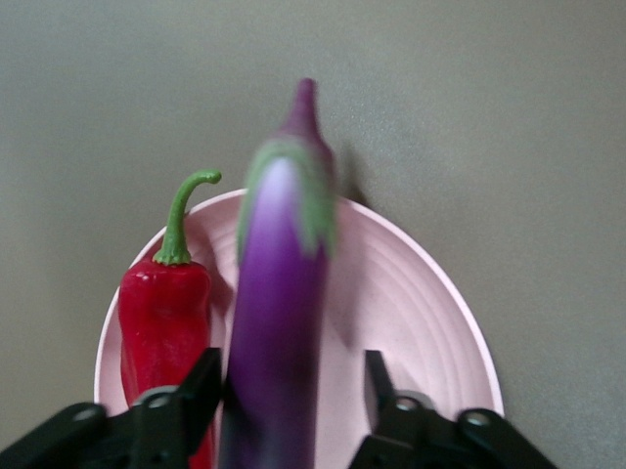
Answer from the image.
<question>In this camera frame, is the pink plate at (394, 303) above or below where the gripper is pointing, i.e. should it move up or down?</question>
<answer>up</answer>
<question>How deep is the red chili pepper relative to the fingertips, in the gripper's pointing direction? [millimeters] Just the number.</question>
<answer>16</answer>
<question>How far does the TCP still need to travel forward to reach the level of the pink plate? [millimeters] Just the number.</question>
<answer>12</answer>
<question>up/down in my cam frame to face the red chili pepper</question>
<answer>up</answer>
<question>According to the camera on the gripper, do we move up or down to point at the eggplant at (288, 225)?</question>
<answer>up</answer>
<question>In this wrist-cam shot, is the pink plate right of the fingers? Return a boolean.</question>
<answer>True</answer>
